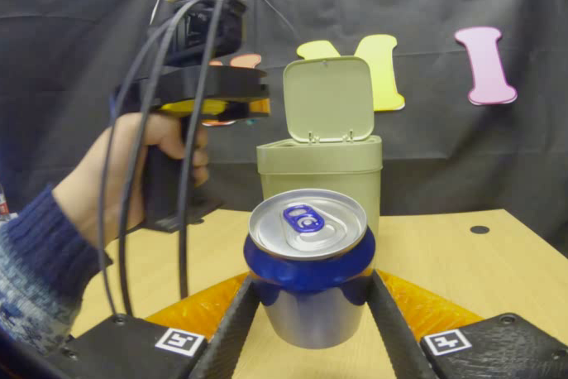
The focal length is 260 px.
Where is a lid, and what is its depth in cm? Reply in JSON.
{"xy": [330, 114], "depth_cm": 56.1}
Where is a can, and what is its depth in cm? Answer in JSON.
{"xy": [311, 242], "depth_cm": 10.7}
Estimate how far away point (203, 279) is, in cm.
47.0
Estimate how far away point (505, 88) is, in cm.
64.2
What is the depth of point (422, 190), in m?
0.796
